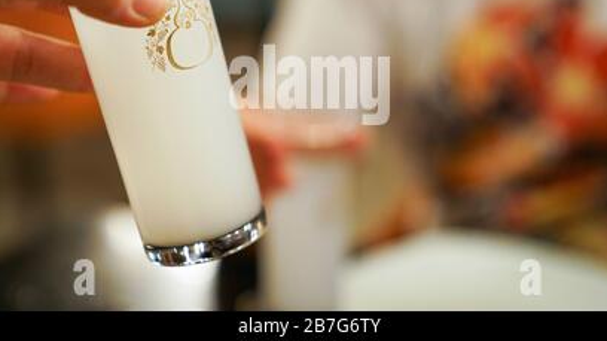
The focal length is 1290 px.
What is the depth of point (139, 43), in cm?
49.3
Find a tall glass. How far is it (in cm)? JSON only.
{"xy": [170, 96], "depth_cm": 50.0}
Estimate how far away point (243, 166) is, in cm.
53.0
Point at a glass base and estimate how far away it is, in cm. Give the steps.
Pixel: (209, 246)
Edge pixels: (152, 262), (264, 230)
Size in pixels = sqrt((264 - 152)^2 + (262 - 230)^2) = 116 px
Real size ≈ 4.7 cm
Depth = focal length * real size / size in pixels = 1290 * 4.7 / 116 = 52.3 cm
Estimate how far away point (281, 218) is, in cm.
71.3
